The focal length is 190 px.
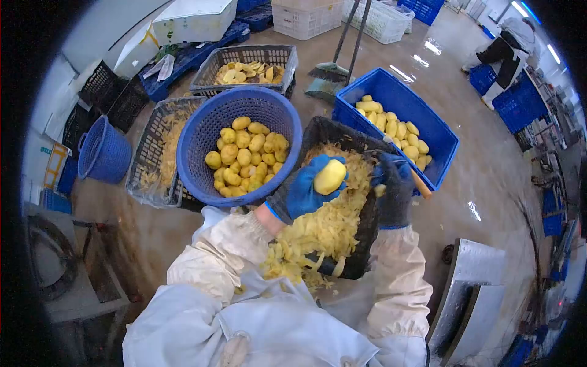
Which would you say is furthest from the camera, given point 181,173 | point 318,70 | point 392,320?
point 318,70

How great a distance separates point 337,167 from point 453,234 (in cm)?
107.3

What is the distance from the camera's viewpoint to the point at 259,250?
0.32 metres

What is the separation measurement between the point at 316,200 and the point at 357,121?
1.736 feet

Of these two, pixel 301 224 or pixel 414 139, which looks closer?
pixel 301 224

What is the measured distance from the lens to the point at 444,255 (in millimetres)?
854

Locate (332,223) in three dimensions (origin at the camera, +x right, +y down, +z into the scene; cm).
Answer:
(9.5, 10.7, 71.3)

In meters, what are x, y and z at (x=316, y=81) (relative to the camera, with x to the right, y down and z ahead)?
(0.055, -0.697, 1.001)

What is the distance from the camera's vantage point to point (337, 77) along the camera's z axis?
939 millimetres

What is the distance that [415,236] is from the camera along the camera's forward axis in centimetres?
32.5

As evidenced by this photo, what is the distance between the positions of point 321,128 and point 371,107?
1.558 ft

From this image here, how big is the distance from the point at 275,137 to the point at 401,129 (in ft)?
2.38

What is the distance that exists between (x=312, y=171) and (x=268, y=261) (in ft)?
1.06

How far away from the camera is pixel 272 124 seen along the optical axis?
78.5cm

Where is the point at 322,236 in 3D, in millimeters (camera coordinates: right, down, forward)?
(53, 145, 667)

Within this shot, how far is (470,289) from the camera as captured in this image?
2.153 ft

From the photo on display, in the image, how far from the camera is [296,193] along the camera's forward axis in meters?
0.34

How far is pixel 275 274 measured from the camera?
52.7cm

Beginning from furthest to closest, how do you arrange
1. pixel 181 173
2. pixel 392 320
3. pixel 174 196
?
pixel 174 196, pixel 181 173, pixel 392 320

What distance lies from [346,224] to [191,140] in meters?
0.70

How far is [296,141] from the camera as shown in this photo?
564 mm

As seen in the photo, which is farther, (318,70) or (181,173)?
(318,70)

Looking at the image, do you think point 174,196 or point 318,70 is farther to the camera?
point 318,70
